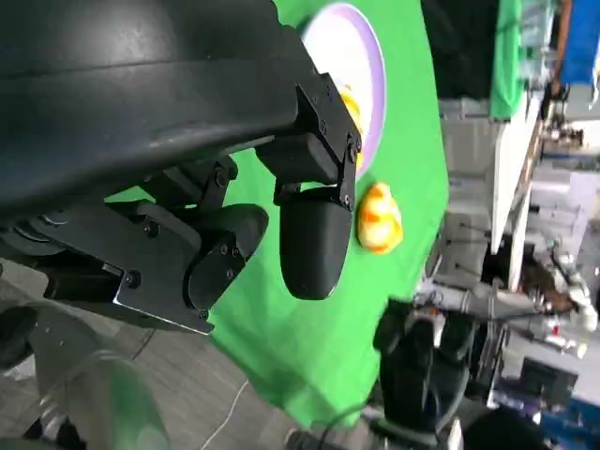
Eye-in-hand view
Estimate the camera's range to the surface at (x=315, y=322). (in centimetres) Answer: 47.7 centimetres
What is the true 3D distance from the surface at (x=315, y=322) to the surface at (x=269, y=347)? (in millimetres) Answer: 92 millimetres
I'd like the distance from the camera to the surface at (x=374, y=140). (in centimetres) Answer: 50.2 centimetres
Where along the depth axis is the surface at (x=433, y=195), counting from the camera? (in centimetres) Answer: 79.4 centimetres
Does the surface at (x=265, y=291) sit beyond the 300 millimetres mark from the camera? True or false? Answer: true
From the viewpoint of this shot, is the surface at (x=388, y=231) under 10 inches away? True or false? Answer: false
